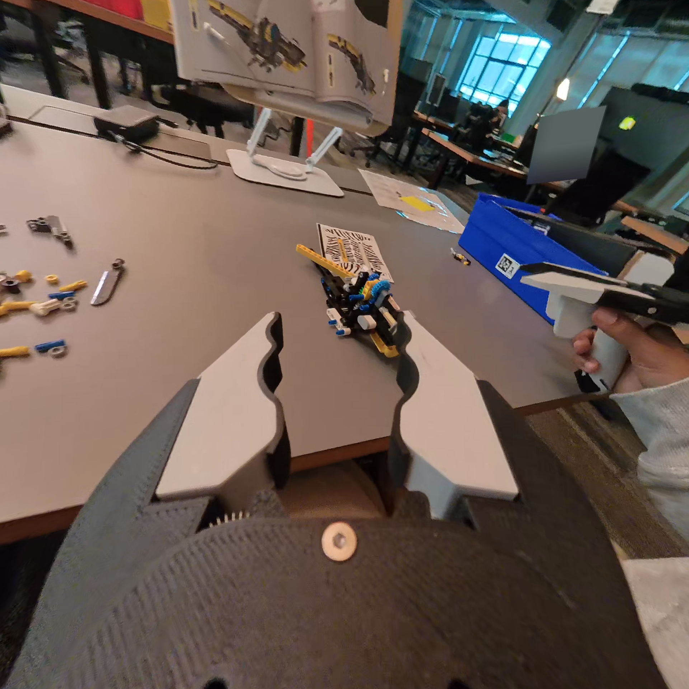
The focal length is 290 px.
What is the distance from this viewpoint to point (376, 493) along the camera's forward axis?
24.5cm

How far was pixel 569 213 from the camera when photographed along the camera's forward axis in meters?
2.157

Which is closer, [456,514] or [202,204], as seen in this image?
[456,514]

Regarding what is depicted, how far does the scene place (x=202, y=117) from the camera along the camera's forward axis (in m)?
1.949

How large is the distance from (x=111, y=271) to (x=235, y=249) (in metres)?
0.133

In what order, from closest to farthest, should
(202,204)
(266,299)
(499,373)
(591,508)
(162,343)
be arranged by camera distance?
(591,508)
(162,343)
(266,299)
(499,373)
(202,204)

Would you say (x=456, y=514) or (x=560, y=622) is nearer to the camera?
(x=560, y=622)

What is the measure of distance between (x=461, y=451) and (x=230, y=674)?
5.7 cm

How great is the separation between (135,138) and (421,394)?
2.253 feet

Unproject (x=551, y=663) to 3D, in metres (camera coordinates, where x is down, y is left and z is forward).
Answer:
(0.042, -0.027, 0.038)

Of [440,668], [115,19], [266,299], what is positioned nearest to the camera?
[440,668]

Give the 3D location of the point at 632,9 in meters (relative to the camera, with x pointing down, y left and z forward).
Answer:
(-5.342, -4.583, 4.599)

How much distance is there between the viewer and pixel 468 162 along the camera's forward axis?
2218 millimetres

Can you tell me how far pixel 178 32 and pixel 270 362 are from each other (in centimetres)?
53.0

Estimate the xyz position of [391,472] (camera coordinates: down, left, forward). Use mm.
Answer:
(36, -13, 82)

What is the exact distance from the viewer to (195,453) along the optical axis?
0.069 m

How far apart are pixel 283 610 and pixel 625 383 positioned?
0.398m

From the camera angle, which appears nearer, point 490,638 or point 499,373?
point 490,638

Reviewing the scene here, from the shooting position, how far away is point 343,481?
0.765 feet

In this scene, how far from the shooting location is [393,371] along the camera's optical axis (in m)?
0.295

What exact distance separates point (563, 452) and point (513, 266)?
1.245 m

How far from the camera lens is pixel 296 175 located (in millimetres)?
603

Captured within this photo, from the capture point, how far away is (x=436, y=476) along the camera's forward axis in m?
0.066
